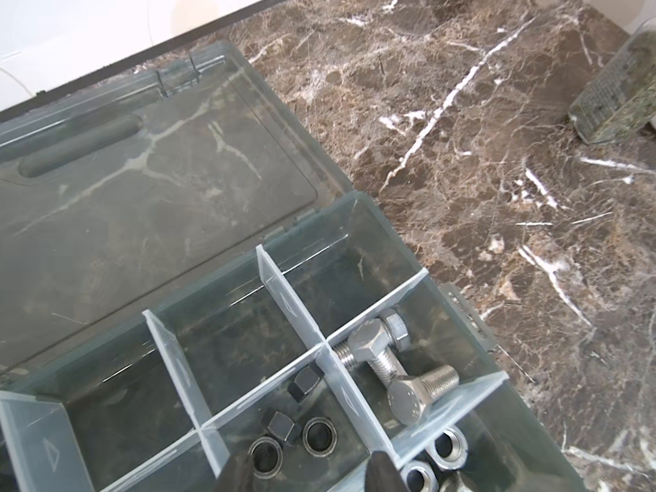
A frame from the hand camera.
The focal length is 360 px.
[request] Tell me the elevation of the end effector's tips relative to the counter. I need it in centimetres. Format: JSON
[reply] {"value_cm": 13.9}
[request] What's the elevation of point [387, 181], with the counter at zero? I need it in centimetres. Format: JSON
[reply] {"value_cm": 0.0}
